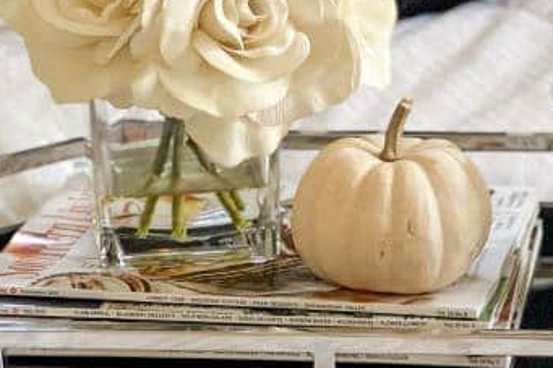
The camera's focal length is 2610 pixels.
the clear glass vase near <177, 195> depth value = 1.30 m
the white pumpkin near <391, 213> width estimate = 0.09 m
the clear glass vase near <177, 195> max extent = 0.10 m
